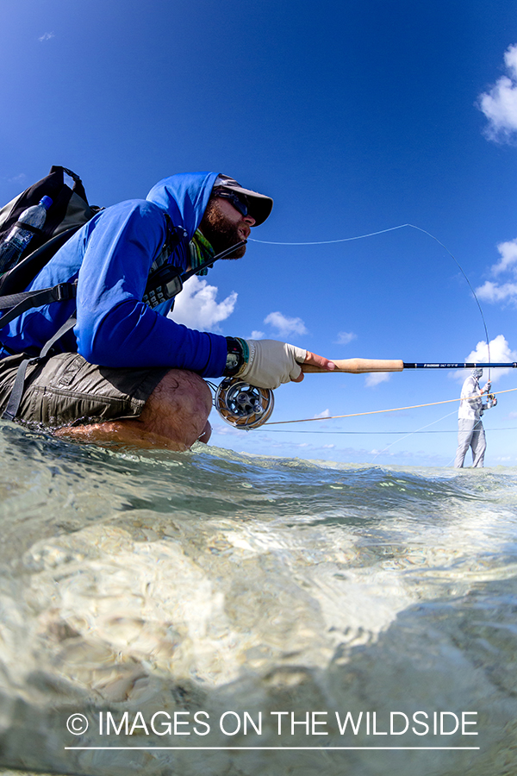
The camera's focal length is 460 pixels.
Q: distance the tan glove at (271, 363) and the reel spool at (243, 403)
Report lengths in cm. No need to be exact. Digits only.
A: 10
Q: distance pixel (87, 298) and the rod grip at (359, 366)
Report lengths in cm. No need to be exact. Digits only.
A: 47
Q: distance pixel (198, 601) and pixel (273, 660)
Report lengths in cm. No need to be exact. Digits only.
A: 6
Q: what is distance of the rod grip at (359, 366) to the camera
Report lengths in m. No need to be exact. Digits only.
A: 0.83
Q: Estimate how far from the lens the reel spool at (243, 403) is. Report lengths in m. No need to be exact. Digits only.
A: 0.75
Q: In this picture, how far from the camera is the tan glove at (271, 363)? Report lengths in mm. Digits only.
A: 695
